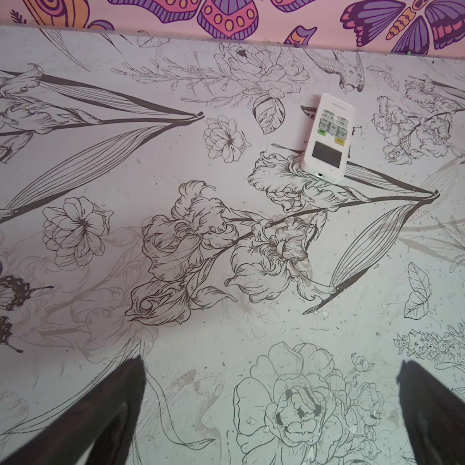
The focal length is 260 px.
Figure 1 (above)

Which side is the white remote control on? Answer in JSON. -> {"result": "right"}
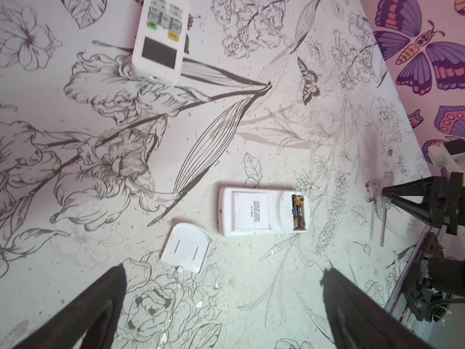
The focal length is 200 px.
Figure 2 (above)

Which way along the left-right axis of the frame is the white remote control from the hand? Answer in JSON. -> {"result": "left"}
